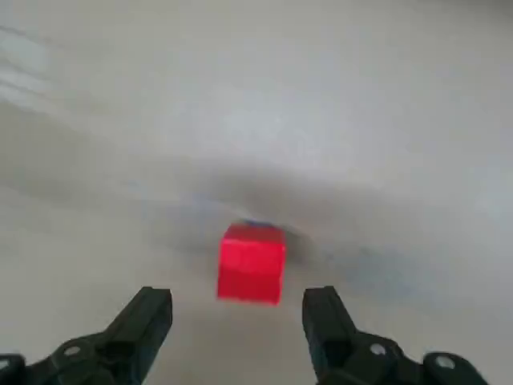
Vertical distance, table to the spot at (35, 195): 0 mm.
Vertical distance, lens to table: 331 mm.
